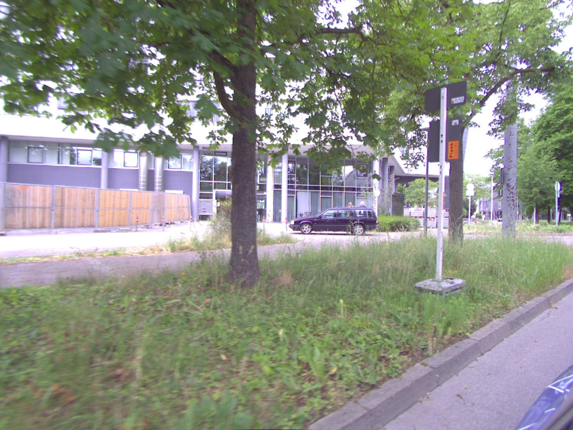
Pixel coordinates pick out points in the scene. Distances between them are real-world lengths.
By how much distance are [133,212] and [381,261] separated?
16884mm

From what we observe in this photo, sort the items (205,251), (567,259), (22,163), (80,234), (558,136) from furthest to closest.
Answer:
1. (22,163)
2. (558,136)
3. (80,234)
4. (567,259)
5. (205,251)

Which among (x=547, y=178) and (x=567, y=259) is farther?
(x=547, y=178)

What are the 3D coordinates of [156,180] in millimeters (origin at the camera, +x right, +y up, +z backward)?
(-11102, 2801, -29876)

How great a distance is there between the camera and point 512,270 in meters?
6.26

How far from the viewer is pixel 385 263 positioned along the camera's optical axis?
6.65 m

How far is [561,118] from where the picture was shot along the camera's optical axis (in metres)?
27.0

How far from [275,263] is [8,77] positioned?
5120 mm

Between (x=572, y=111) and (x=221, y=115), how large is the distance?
32.1m

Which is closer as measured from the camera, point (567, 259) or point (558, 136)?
point (567, 259)

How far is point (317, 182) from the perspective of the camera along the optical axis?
127 feet

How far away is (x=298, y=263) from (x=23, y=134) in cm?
2980

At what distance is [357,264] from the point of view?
21.9 ft

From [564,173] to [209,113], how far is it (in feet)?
95.1

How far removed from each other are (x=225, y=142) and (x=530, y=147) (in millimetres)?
22490

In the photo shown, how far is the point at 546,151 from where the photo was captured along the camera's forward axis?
25.3 meters

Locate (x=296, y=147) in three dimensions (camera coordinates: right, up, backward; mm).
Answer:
(208, 1393, -7578)

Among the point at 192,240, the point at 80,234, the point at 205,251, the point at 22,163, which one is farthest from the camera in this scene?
the point at 22,163

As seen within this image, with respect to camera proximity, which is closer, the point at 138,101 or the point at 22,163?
the point at 138,101

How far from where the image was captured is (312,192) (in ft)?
114

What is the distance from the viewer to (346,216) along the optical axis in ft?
66.6

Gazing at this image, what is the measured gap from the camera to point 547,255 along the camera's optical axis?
7105 millimetres

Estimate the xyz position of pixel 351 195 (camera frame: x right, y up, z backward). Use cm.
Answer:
(641, 190, -3555)
